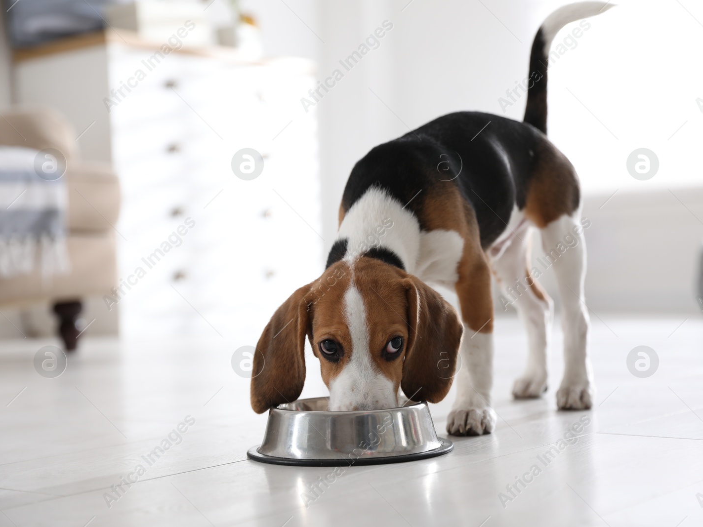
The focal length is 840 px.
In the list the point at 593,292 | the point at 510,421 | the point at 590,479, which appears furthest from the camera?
the point at 593,292

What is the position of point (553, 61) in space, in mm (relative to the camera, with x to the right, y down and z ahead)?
(1457, -1461, 6102)

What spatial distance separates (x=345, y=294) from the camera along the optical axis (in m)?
1.78

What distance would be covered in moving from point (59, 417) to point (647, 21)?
5306 mm

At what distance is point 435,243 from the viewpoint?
2.18 meters

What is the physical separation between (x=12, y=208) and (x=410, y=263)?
2816mm

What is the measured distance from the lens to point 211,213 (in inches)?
248

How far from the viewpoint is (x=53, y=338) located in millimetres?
6339

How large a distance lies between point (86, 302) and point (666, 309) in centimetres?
448

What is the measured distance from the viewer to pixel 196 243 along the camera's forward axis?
6.21 m

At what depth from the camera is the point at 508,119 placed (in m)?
2.68

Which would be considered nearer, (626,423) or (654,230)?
(626,423)

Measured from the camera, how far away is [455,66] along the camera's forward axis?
5.87 m

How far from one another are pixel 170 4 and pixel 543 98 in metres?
4.31

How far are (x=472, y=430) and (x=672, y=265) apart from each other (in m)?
5.18

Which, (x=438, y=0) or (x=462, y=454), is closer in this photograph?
(x=462, y=454)

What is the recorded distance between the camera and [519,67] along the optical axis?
16.1ft

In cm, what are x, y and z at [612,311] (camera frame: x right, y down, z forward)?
(211, 39, 684)

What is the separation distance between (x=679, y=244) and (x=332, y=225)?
9.33 feet

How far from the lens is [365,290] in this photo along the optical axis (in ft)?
5.85

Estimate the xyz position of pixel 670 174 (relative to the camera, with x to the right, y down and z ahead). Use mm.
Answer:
(2489, -697, 6588)

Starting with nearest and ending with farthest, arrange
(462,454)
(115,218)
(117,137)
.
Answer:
1. (462,454)
2. (115,218)
3. (117,137)

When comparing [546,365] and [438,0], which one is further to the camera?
[438,0]
